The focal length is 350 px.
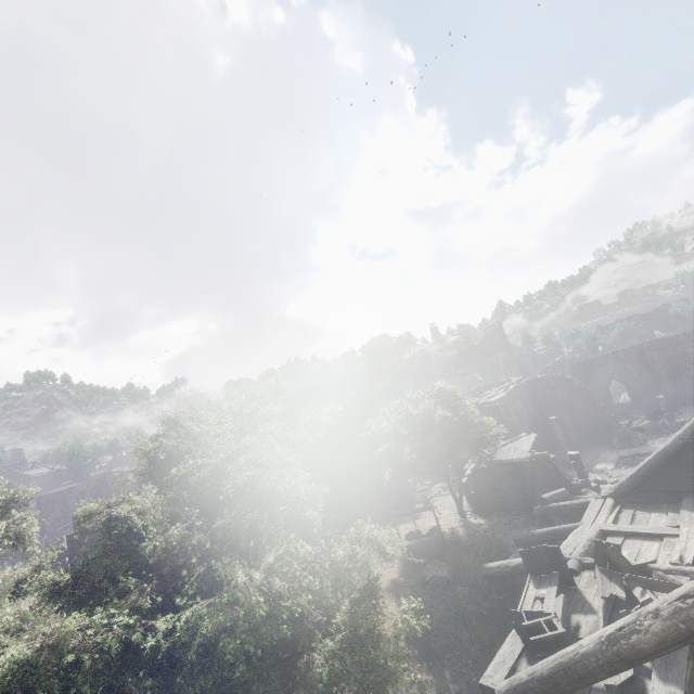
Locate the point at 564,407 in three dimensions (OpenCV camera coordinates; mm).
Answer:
(21225, 5875, 33875)

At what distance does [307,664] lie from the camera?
605 centimetres

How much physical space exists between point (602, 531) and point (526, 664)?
5.61m

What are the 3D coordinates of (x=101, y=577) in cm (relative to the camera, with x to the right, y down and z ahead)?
(-436, 409, 616)

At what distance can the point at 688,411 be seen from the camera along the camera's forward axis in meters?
32.2

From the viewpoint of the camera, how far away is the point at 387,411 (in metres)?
20.3

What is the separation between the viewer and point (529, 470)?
17.8m

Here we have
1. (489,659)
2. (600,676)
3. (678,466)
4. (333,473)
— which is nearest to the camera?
(600,676)

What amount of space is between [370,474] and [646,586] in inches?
721

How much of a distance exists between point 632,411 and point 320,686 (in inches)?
1778

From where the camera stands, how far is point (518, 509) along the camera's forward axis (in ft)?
60.3

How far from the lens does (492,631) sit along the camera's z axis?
10680 millimetres

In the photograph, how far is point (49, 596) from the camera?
6289mm

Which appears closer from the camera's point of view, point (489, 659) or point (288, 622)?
point (288, 622)

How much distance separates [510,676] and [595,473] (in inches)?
902

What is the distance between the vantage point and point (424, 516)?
22328mm

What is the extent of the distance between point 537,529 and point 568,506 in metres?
2.06

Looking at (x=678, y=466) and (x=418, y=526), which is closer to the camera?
(x=678, y=466)

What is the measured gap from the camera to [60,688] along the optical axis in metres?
4.23

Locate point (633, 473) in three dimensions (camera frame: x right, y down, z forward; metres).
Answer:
(9.64, 4.25, 11.66)

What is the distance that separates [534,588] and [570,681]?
3680 millimetres

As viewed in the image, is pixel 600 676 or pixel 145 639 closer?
pixel 600 676

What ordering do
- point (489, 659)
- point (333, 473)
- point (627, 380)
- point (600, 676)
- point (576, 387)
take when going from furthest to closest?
point (627, 380) → point (576, 387) → point (333, 473) → point (489, 659) → point (600, 676)
